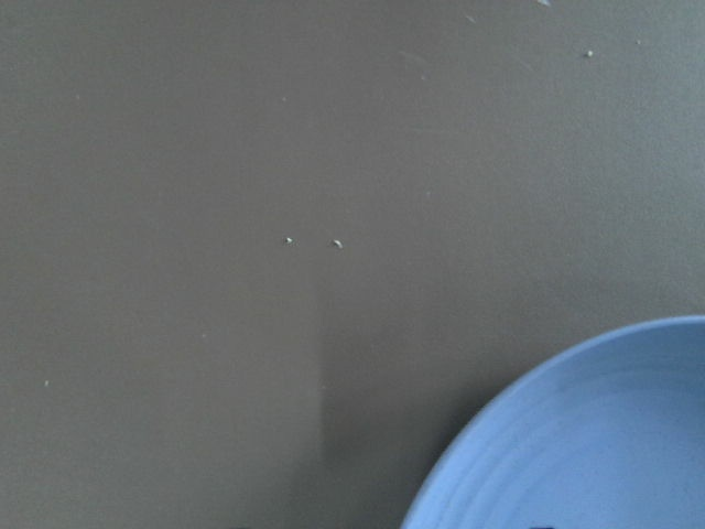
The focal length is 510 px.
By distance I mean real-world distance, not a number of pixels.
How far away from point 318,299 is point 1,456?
0.121 metres

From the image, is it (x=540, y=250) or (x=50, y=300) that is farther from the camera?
(x=540, y=250)

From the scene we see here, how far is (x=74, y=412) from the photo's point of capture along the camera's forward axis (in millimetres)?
178

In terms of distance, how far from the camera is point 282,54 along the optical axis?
0.621ft

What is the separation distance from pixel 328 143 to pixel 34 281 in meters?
0.114

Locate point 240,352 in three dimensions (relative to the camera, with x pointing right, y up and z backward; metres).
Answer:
(-0.040, -0.030, -0.185)

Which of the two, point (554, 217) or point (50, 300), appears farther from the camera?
point (554, 217)

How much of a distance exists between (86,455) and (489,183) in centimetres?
17.6

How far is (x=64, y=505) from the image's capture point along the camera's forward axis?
17.7cm

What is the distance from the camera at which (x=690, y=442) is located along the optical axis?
20.0 centimetres

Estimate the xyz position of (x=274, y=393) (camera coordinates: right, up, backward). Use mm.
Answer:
(-28, -46, -186)

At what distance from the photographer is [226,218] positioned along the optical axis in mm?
185

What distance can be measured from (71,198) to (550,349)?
7.27 inches

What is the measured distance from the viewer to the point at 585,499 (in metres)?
0.195

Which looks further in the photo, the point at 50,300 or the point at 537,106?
the point at 537,106

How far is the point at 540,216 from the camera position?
0.652ft

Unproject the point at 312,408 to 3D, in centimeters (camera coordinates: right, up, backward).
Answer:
(-1.5, -5.1, -18.7)

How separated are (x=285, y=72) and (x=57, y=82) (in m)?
0.080

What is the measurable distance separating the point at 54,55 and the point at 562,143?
0.190m

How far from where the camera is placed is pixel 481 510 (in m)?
0.189

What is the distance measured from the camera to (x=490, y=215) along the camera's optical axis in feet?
0.645
